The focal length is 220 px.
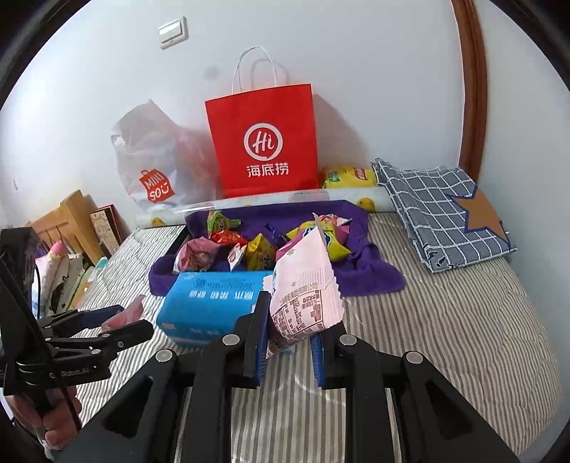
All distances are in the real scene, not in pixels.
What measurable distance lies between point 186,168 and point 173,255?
0.734 ft

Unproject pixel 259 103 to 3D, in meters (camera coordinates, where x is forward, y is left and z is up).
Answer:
(0.377, 0.060, 0.281)

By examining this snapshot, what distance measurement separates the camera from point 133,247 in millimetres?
447

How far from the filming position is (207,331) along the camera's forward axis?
203 millimetres

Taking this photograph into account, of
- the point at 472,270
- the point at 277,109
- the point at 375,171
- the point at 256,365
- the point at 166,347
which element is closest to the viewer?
the point at 256,365

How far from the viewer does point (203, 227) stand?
1.486 feet

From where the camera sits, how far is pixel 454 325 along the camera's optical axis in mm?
213

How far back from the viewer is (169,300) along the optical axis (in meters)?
0.230

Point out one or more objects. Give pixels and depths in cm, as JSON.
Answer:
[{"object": "pale packet", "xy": [303, 296], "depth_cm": 8.1}]

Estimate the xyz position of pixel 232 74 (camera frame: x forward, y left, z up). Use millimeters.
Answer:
(414, 143, 415)

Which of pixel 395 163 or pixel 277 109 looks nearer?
pixel 277 109

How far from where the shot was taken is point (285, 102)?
0.371 metres

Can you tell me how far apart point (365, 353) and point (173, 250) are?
1.254 feet

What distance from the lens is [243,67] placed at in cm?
40.3

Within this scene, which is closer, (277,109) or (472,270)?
(472,270)

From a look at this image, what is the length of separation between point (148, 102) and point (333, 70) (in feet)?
1.465

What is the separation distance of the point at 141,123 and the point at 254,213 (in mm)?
337

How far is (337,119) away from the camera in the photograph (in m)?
0.483
